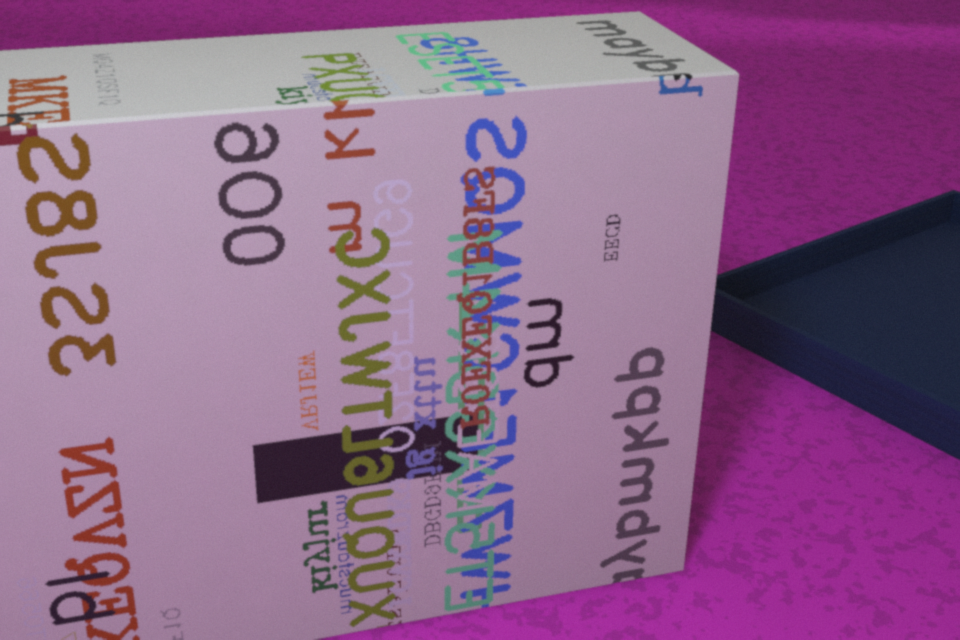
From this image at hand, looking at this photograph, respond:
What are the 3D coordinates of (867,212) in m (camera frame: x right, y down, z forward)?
(0.193, -0.053, 0.644)

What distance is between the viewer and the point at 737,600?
0.379 metres

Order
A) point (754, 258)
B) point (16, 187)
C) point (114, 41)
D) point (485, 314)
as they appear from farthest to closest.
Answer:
point (114, 41) > point (754, 258) > point (485, 314) > point (16, 187)

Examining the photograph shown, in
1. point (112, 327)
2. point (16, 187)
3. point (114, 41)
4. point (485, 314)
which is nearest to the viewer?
point (16, 187)

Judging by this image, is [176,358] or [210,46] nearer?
[176,358]

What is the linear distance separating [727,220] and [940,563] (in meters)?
0.267

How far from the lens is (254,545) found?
13.38 inches

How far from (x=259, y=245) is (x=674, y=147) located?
105 millimetres

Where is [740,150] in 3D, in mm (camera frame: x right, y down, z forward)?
(145, -94, 721)

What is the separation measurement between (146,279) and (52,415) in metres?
0.041

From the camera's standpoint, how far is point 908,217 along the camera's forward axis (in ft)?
1.981

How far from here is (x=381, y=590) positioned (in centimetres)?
35.9

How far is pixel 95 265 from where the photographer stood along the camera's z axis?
0.960ft

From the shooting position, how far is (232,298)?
12.06 inches

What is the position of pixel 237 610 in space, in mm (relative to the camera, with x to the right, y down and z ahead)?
(-65, 78, 348)

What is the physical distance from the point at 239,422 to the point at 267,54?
92mm

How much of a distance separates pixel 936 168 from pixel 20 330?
1.785 feet

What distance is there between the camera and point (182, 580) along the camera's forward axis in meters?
0.338

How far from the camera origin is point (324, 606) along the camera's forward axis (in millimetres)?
356

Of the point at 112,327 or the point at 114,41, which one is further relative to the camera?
the point at 114,41

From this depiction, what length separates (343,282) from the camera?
31.3 centimetres

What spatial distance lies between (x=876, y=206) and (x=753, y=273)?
0.461ft
